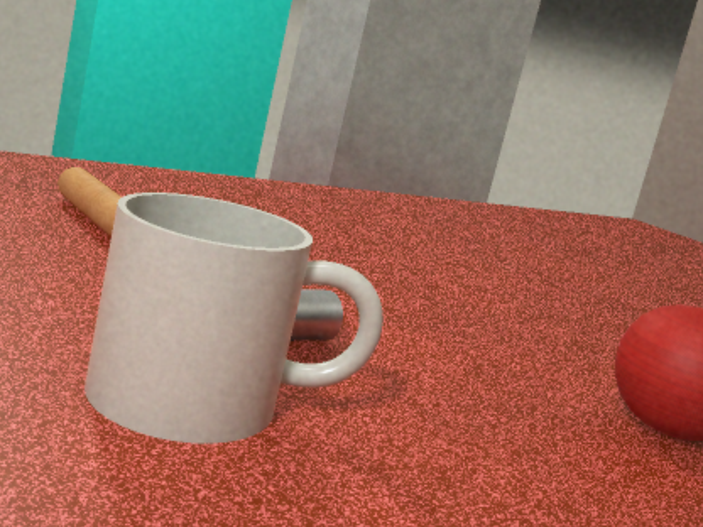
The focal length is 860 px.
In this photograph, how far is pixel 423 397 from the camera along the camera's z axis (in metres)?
0.418

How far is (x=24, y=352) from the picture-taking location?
14.30 inches

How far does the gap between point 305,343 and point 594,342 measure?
0.232 m

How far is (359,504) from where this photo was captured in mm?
307

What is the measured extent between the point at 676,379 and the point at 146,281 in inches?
10.15

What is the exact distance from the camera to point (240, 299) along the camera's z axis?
311mm

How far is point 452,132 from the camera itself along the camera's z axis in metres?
2.189

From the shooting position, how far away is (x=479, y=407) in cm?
42.2

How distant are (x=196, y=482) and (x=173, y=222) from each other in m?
0.119

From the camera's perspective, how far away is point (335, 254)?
658mm

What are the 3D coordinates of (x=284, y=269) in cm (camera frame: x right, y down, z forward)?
(-2.5, 0.2, 31.9)

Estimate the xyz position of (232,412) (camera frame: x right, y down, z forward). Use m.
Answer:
(-0.045, 0.056, 0.325)

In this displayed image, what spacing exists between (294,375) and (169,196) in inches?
3.64

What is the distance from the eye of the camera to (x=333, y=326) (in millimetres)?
451

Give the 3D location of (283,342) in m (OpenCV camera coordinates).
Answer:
(-0.027, 0.031, 0.336)

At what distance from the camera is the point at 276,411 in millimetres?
365
